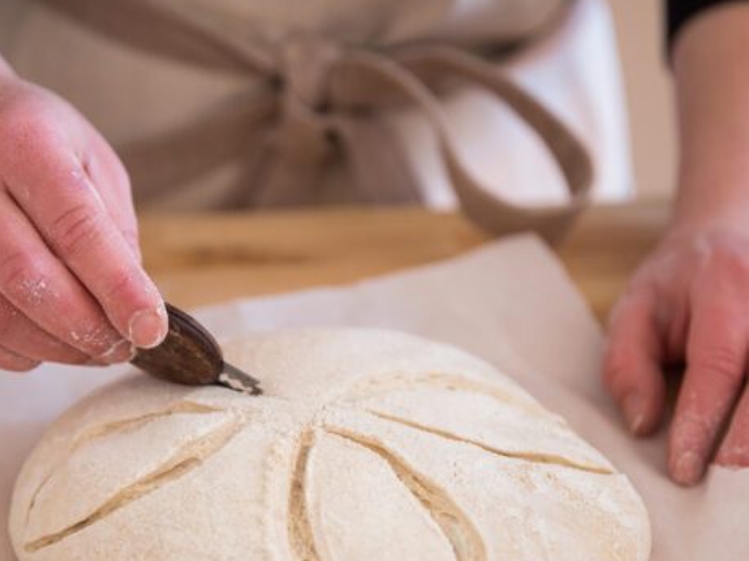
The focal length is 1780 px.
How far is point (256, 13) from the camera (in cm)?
93.3
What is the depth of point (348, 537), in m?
0.674
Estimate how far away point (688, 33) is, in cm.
92.3
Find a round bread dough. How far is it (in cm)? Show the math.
Position in the image: (330, 532)
Edge pixels: (10, 523), (646, 542)
Size in the image = √((646 - 10)² + (542 - 523)²) = 636 px
Actual size ≈ 24.5 cm
Depth = focal length × actual size / size in the image = 1780 × 24.5 / 636 = 68.6 cm
